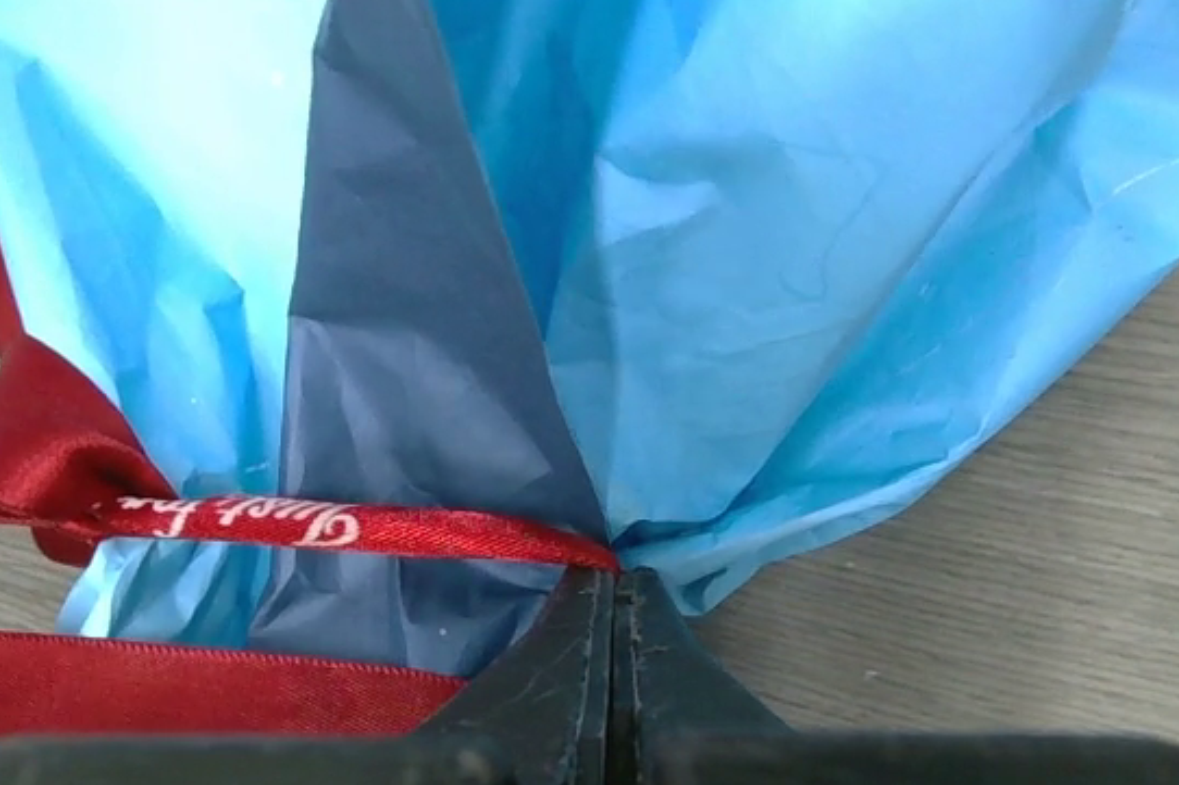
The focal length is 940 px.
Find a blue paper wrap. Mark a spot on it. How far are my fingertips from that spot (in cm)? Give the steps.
Where the fingertips would meet: at (614, 590), depth: about 14.9 cm
Blue paper wrap: at (855, 170), depth: about 15.3 cm
Forward = object depth - fingertip depth = 15.3 - 14.9 = 0.4 cm
Right of the fingertips: about 3.9 cm
Down from the fingertips: about -6.8 cm
Straight-line distance = sqrt(forward^2 + right^2 + down^2) = sqrt(0.4^2 + 3.9^2 + (-6.8)^2) = 7.8 cm
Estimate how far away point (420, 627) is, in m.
0.15
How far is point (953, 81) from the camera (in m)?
0.15
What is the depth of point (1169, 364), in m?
0.20
